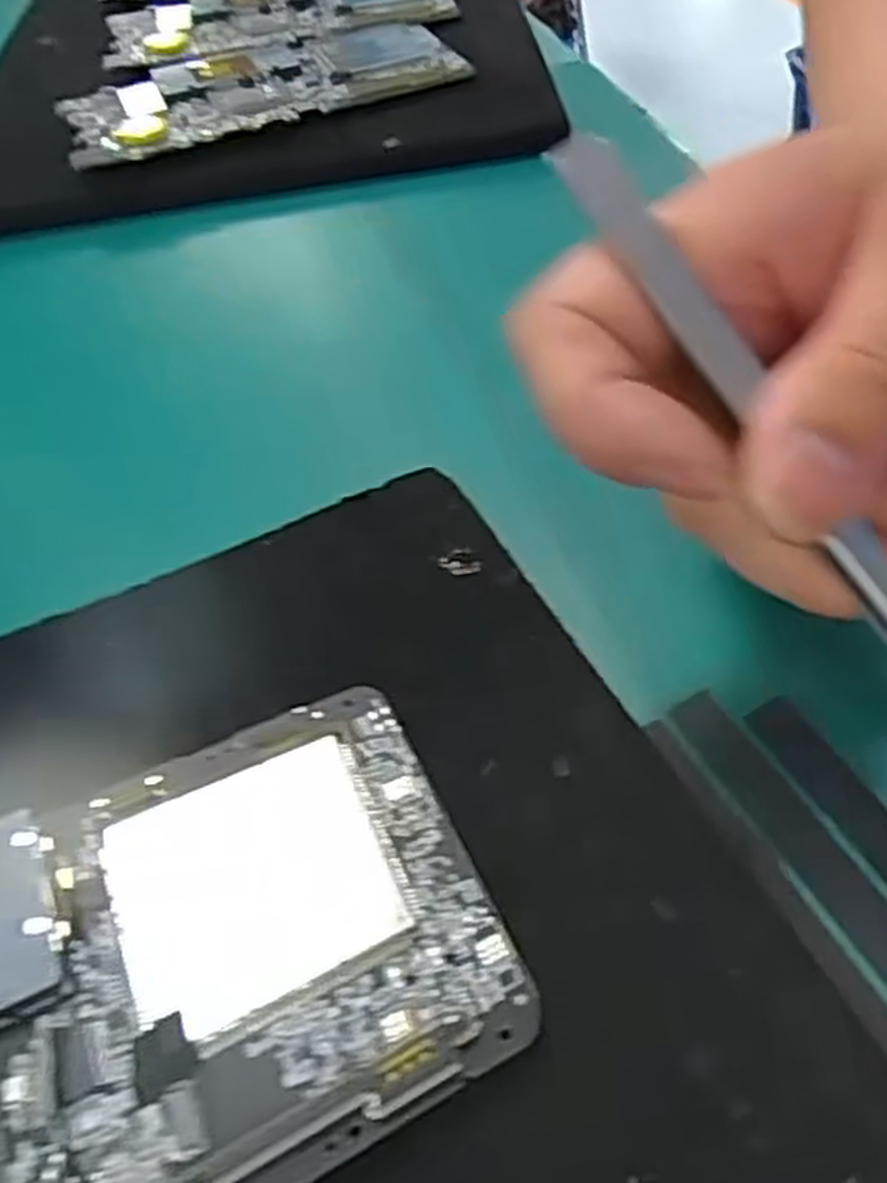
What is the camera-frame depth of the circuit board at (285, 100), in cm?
40.3
